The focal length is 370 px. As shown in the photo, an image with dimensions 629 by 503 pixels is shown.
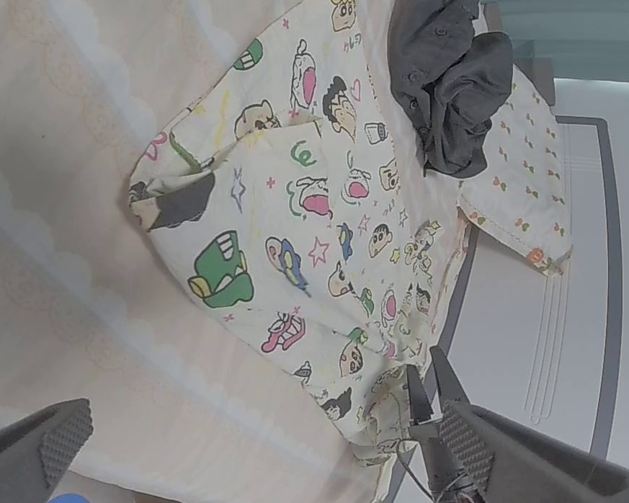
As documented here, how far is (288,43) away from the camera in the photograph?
0.836ft

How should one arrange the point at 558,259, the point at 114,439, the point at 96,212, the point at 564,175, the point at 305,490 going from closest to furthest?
the point at 96,212, the point at 114,439, the point at 305,490, the point at 558,259, the point at 564,175

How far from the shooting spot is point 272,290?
0.256m

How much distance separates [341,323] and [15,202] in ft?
0.982

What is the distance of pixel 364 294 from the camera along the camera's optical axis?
1.510 feet

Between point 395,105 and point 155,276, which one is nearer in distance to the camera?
point 155,276

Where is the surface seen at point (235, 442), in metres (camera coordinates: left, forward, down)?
(0.061, 0.286, 0.158)

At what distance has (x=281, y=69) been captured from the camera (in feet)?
0.828

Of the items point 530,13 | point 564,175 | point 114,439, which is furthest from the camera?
point 530,13

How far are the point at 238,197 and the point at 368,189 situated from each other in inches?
8.76

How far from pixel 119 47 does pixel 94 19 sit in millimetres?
18

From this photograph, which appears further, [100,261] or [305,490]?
[305,490]

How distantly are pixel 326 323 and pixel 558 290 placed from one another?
890 mm

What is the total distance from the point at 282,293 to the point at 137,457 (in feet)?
0.485

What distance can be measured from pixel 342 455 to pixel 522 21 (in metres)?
1.757

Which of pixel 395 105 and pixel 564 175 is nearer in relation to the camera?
pixel 395 105

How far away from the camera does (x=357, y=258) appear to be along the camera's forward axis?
0.417 m

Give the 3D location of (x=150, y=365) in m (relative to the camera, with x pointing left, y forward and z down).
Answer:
(0.094, 0.202, 0.068)

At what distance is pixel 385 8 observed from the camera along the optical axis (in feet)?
1.355

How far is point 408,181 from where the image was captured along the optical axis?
1.777 ft

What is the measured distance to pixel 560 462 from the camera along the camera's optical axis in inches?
2.41

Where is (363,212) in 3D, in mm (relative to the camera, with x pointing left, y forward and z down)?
(-53, 405, -42)

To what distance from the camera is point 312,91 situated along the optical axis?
0.287m
